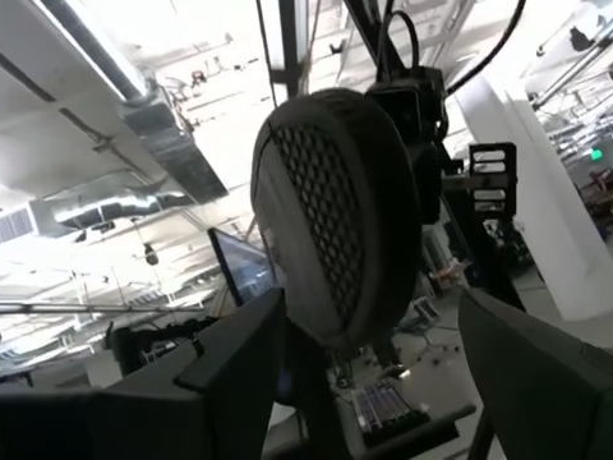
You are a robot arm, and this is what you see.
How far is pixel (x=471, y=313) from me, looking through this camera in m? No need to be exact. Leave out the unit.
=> 0.1
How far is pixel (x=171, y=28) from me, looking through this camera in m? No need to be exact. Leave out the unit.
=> 2.6
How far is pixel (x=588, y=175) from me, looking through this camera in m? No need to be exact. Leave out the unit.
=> 4.3
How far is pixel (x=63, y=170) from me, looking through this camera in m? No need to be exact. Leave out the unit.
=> 3.5
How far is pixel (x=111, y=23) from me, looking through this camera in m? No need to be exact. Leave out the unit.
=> 2.4
